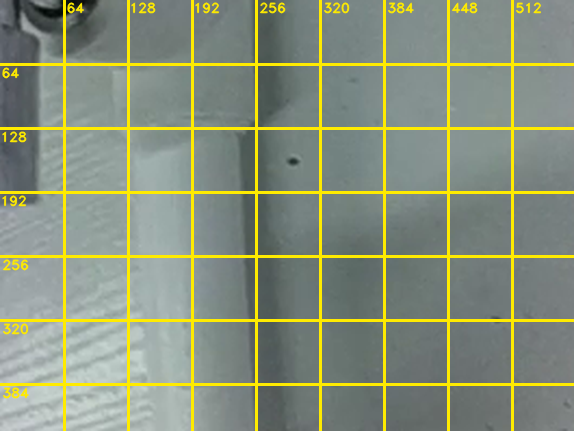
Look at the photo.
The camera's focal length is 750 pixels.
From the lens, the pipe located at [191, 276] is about 17 centimeters away.
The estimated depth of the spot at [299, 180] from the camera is 19 centimeters.
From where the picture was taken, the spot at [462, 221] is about 19 centimeters away.
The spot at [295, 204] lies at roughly 19 centimeters from the camera.
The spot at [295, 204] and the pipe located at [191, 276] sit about 4 centimeters from each other.
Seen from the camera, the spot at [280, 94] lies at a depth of 19 centimeters.
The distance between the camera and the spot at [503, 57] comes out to 19 centimeters.
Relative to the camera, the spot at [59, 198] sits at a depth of 20 centimeters.
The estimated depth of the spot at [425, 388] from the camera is 19 centimeters.
